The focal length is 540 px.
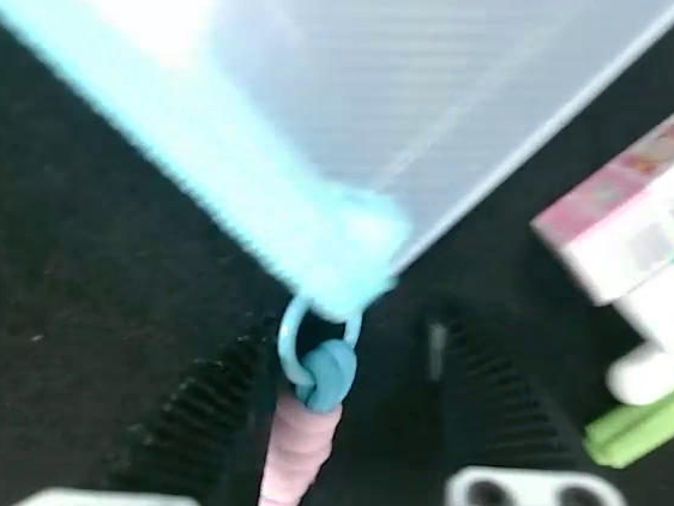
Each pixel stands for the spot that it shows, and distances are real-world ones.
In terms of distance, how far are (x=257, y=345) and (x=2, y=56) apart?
0.069m

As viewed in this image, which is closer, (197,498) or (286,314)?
(197,498)

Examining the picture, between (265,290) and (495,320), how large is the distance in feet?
0.170

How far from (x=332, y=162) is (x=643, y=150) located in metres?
0.060

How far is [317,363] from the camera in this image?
0.359 feet

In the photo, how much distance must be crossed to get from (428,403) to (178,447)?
65mm

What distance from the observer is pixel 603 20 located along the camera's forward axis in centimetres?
9.6

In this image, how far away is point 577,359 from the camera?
4.86 inches

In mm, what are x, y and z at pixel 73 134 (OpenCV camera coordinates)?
(-49, -22, 104)

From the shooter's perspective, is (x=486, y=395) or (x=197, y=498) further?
(x=486, y=395)

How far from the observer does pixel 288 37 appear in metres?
0.098

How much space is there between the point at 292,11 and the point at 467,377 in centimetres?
7.7

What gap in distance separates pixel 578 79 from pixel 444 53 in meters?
0.026

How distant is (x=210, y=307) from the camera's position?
0.384ft

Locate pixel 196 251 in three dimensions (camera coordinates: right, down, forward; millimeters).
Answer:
(-29, 0, 112)

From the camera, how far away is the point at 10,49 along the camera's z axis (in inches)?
3.87

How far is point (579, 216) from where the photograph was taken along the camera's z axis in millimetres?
103

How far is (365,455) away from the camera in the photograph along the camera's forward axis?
0.135m

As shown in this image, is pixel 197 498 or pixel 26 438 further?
pixel 26 438

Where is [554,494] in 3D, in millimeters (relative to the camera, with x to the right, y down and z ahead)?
(33, 37, 80)

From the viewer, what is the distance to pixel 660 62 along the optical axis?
100 millimetres
